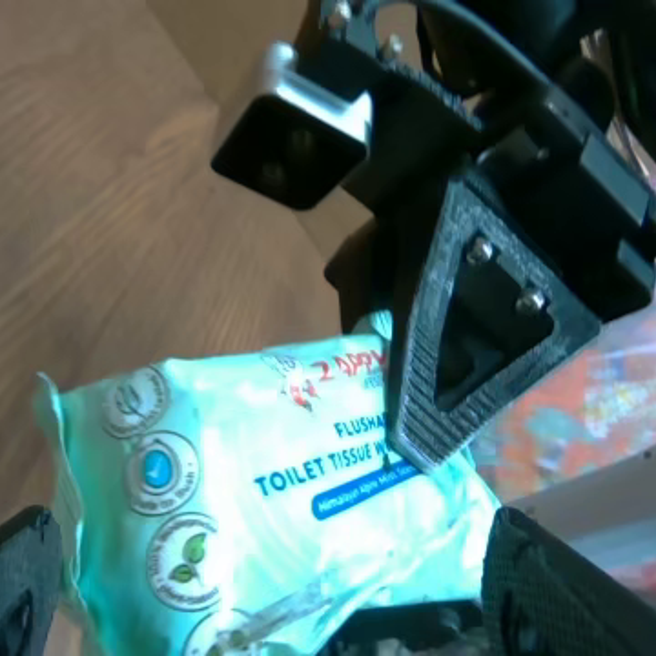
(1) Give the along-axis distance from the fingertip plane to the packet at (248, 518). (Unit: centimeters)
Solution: Roughly 1.0 centimeters.
